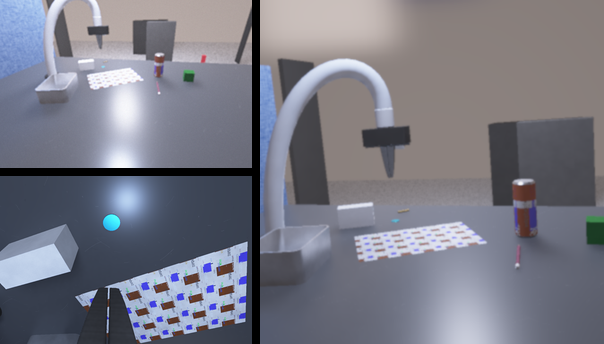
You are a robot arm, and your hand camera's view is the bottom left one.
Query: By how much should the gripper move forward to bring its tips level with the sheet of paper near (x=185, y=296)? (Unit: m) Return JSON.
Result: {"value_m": 0.133}
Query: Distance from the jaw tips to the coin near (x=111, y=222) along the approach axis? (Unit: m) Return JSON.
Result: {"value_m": 0.129}
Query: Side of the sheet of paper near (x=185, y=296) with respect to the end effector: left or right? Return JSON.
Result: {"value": "right"}
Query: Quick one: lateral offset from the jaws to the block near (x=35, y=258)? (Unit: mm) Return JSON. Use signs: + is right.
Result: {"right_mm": -89}
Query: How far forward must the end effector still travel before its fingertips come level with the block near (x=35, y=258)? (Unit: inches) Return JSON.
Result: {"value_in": 2.8}
